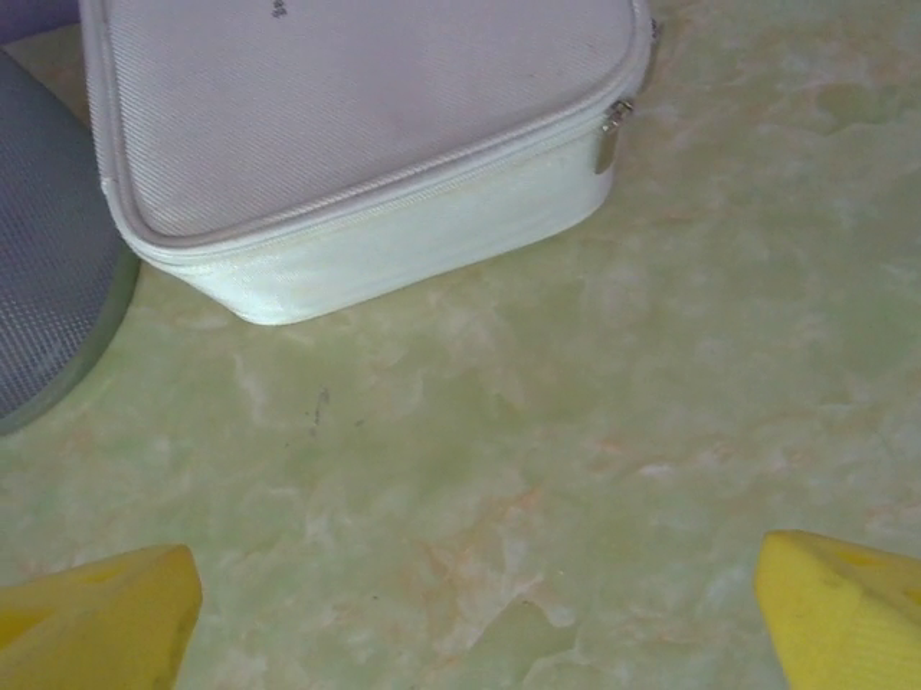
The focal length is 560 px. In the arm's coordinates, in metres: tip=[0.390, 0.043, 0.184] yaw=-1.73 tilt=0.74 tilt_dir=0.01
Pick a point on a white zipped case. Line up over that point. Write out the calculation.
White zipped case: pixel (360, 130)
Where the gripper would land: (530, 531)
Gap right in the picture ≈ -0.052 m
Gap up in the picture ≈ 0.149 m
Picture right, in the arm's axes = (cos(yaw), sin(yaw)) = (cos(-1.73), sin(-1.73)) = (-0.159, -0.987)
Picture up, in the arm's axes = (-sin(yaw), cos(yaw)) = (0.987, -0.159)
Move = gap right * picture right + gap up * picture up = -0.052 * (-0.159, -0.987) + 0.149 * (0.987, -0.159) = (0.155, 0.028) m
New position = tip + move = (0.390, 0.043) + (0.155, 0.028) = (0.545, 0.071) m
Distance to move = sqrt(0.155^2 + 0.028^2) = 0.158 m
Lined up to begin with (within 0.02 m)? 0.158 >= 0.02, so no
